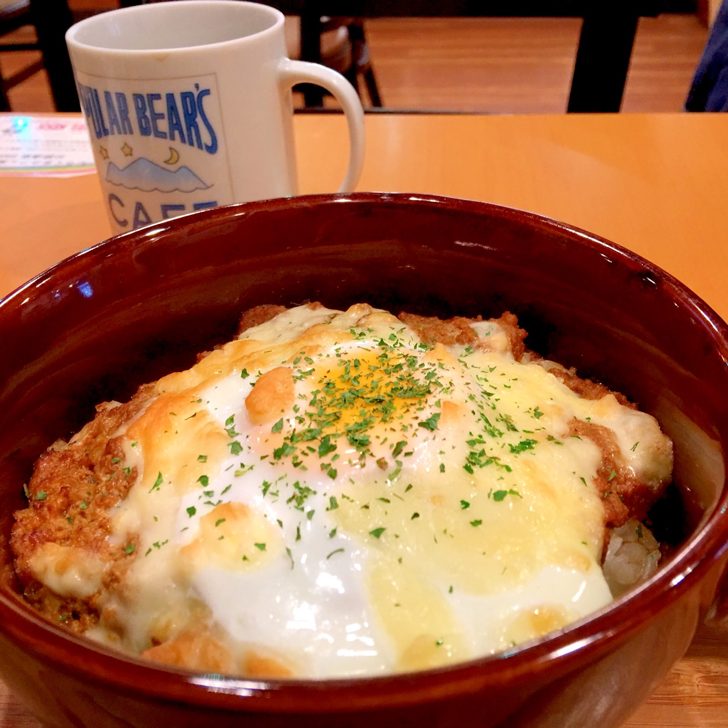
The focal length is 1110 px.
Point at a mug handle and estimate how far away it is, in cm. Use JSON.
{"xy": [342, 96], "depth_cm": 39.0}
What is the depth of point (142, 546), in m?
0.276
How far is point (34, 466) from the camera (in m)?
0.307
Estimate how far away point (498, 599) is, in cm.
26.3
